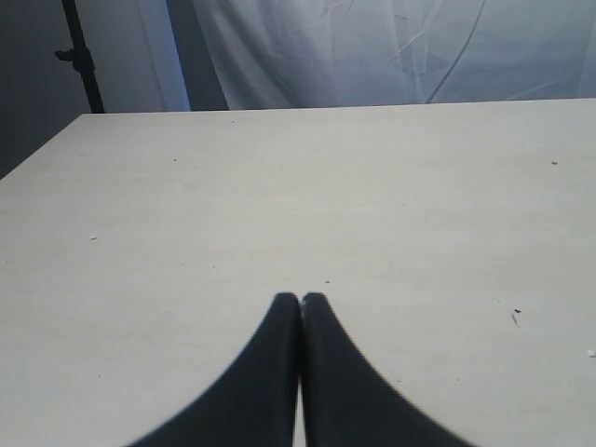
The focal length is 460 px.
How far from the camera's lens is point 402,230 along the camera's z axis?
1.399 ft

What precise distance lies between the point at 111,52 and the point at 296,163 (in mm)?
609

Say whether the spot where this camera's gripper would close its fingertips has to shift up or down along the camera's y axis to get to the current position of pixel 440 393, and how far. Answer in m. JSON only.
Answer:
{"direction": "down", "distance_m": 0.087}

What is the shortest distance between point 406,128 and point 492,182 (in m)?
0.157

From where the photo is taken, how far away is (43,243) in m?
0.449

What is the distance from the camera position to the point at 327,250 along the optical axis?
409mm

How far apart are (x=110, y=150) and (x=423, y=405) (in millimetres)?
502

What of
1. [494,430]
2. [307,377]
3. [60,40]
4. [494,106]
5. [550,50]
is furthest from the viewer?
[60,40]

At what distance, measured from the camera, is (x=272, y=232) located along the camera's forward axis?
17.25 inches

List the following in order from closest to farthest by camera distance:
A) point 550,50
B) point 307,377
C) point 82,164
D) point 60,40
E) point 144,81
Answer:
point 307,377
point 82,164
point 550,50
point 60,40
point 144,81

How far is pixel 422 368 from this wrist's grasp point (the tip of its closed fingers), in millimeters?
217

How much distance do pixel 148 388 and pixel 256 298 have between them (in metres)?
0.101

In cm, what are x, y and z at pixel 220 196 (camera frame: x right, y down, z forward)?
(-8.3, -0.6, 49.8)

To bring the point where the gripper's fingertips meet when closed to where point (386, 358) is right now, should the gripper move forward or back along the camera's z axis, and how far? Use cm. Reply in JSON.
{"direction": "forward", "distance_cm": 19.3}

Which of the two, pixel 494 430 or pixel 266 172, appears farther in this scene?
pixel 266 172

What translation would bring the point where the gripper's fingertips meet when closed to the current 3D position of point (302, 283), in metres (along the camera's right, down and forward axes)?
(0.003, 0.035, 0.258)

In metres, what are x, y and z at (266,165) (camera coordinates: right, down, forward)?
(-0.036, -0.045, 0.551)

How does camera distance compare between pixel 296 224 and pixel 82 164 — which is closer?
pixel 296 224

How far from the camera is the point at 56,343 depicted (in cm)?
34.4

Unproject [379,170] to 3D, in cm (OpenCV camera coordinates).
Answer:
(9.4, -3.6, 52.0)

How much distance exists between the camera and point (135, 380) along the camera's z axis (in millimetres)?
313

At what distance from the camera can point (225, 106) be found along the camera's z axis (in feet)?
3.310

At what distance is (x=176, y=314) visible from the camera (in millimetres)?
359

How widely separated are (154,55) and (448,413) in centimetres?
94.1

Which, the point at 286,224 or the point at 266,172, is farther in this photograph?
the point at 266,172

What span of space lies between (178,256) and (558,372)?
306 millimetres

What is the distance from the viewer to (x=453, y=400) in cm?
28.4
